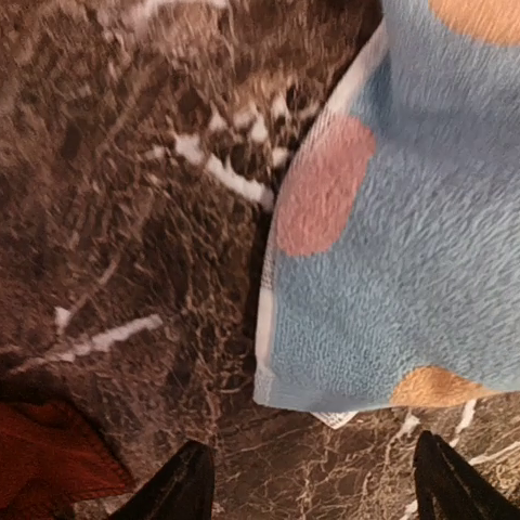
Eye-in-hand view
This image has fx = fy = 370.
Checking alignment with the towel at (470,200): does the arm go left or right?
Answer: right
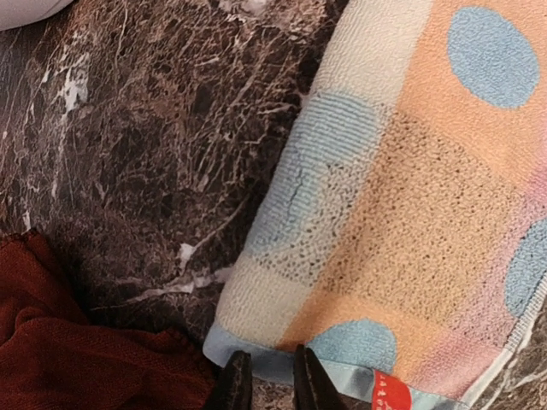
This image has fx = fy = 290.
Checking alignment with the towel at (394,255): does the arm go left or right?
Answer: right
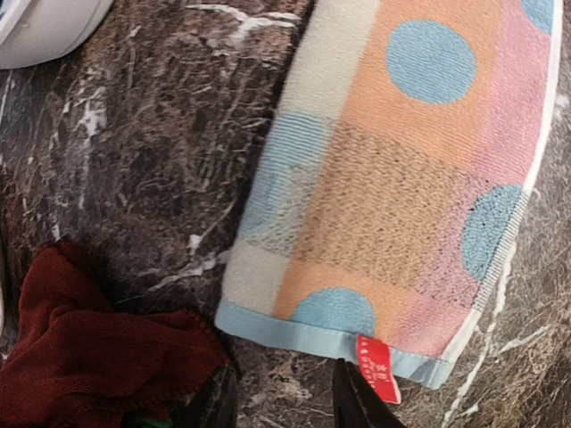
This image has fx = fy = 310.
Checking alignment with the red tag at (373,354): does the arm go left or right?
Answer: right
